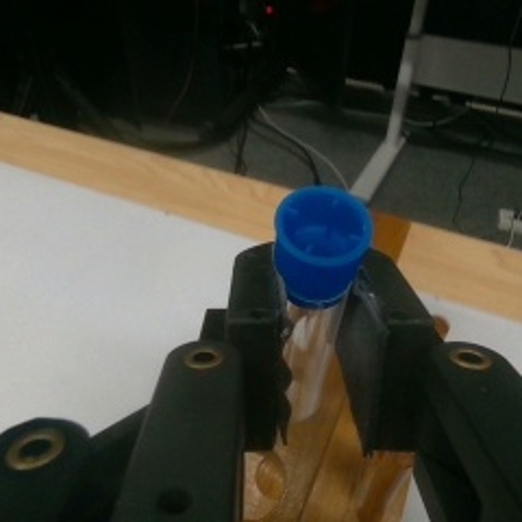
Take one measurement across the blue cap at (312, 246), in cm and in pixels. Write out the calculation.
Physical size ~ 1.4 cm
Edges: (275, 246), (368, 246)
Size in the image = 368 - 275 = 93 px
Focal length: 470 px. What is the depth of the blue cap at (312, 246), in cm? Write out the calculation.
Distance from the camera = focal length * physical size / size in the image = 470 * 1.4 / 93 = 7.1 cm
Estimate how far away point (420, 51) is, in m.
1.444
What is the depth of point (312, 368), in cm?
9.6
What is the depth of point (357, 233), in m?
0.070
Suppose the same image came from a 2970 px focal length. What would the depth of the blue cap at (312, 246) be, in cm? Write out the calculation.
Distance from the camera = focal length * physical size / size in the image = 2970 * 1.4 / 93 = 44.7 cm
